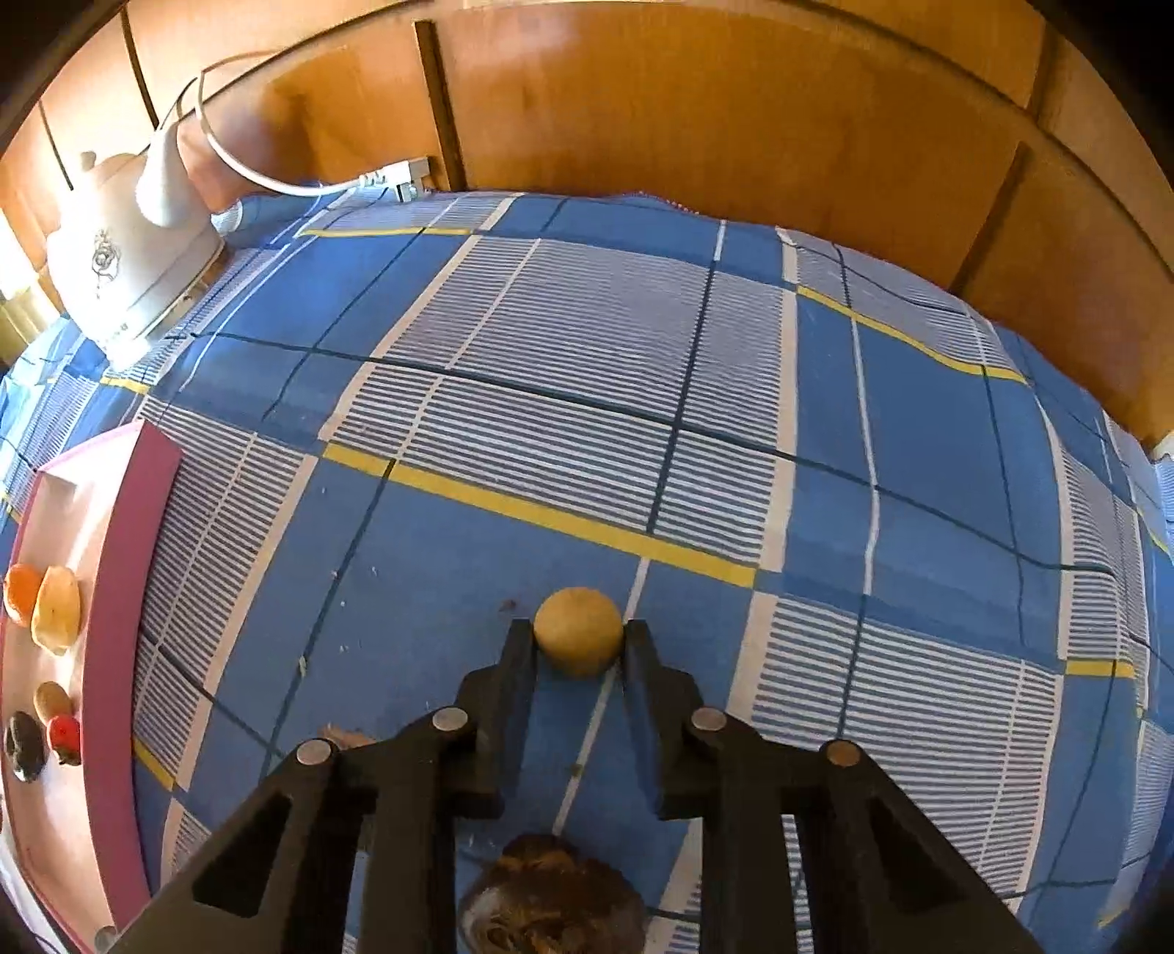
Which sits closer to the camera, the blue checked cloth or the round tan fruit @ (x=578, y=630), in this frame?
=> The round tan fruit, by the look of it.
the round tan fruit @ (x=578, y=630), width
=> Just about 1.0 in.
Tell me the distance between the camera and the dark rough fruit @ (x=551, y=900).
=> 3.1 in.
